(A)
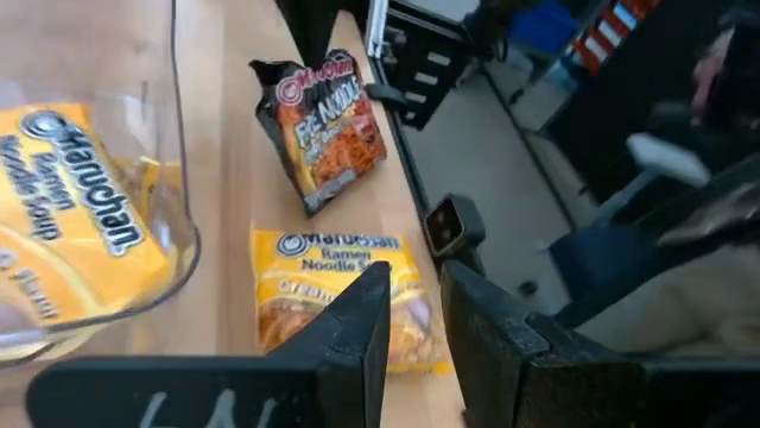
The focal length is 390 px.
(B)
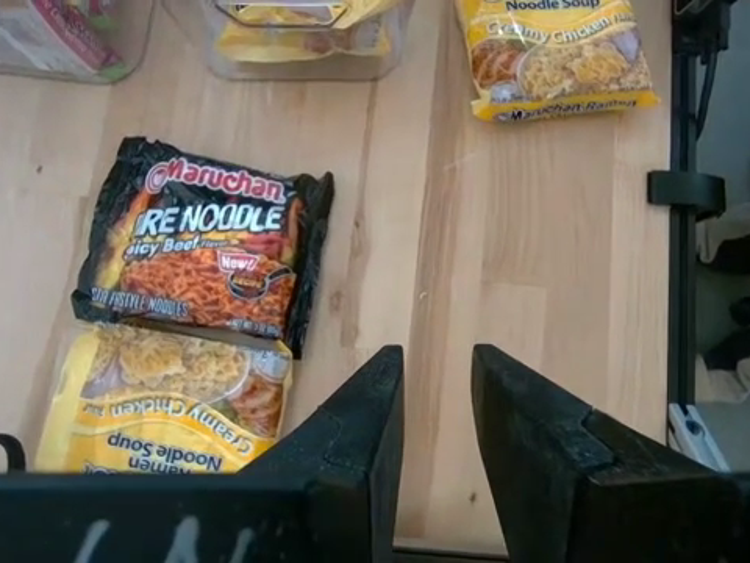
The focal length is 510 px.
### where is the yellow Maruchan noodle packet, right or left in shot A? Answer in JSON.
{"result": "left"}

